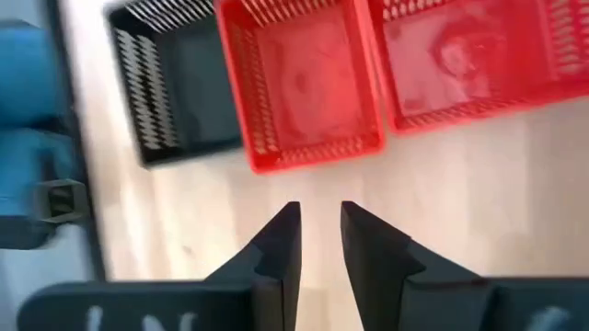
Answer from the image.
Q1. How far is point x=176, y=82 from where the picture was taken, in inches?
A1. 12.9 in

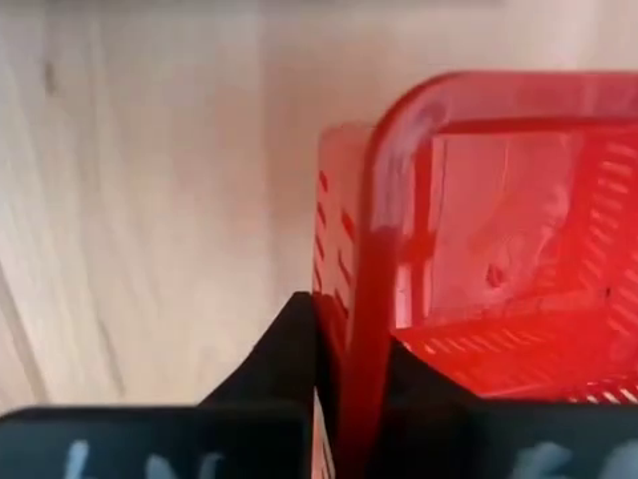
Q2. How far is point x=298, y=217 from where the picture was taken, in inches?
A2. 6.6 in

